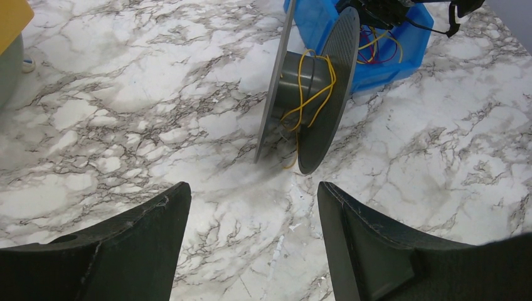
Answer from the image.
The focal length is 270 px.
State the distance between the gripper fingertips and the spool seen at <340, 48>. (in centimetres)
around 20.5 centimetres
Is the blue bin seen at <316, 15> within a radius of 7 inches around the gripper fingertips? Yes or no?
no
